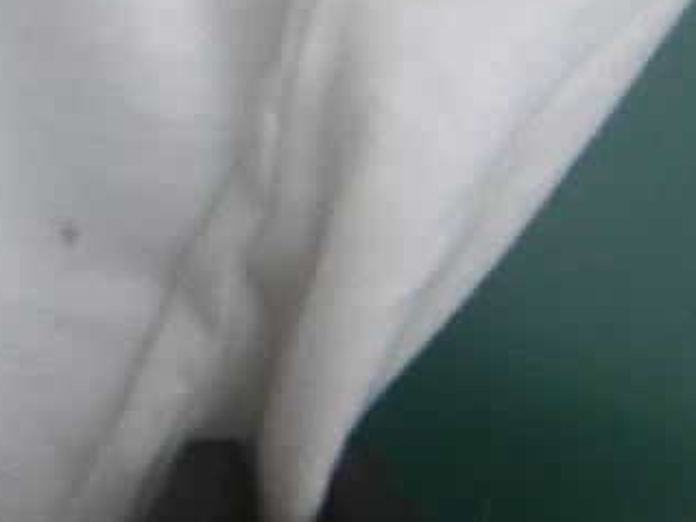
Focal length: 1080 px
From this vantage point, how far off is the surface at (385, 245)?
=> I'd say 4.4 in.
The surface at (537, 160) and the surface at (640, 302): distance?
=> Close to 0.8 in.
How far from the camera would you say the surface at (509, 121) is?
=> 4.5 in.
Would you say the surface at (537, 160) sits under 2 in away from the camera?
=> No.
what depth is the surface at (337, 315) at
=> About 4.4 in.
